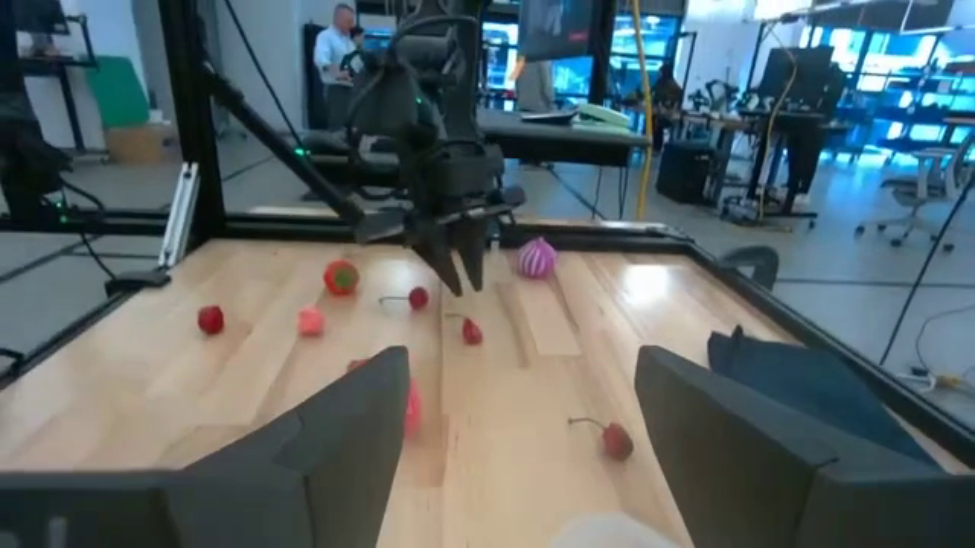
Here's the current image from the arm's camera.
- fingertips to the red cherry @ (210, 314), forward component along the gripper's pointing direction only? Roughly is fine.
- 0.33 m
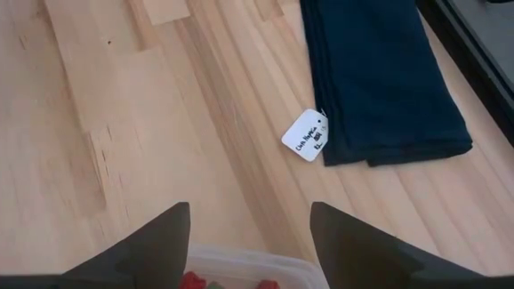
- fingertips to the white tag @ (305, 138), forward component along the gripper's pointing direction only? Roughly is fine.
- 0.16 m
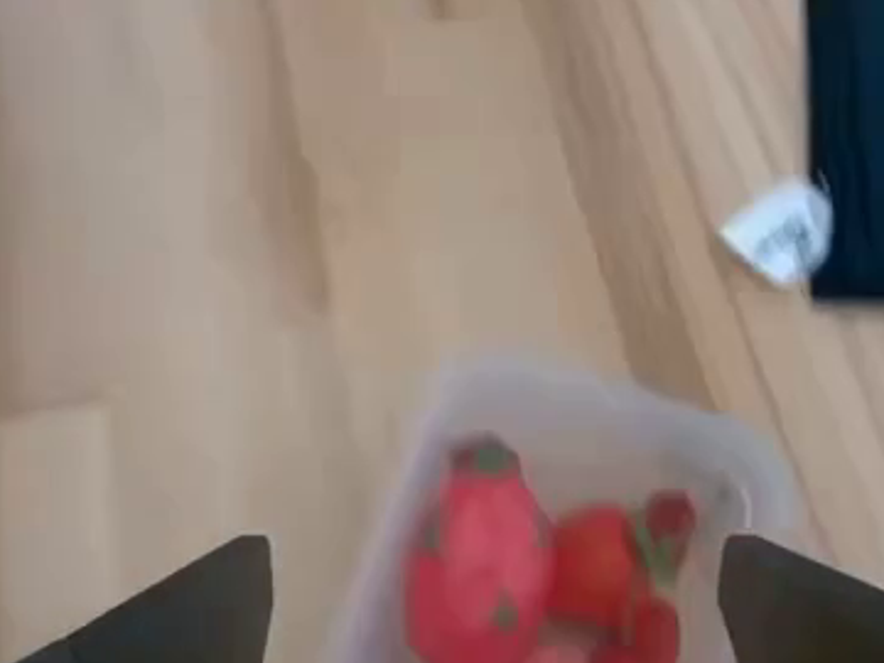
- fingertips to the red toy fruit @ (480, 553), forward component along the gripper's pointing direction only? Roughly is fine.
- 0.11 m
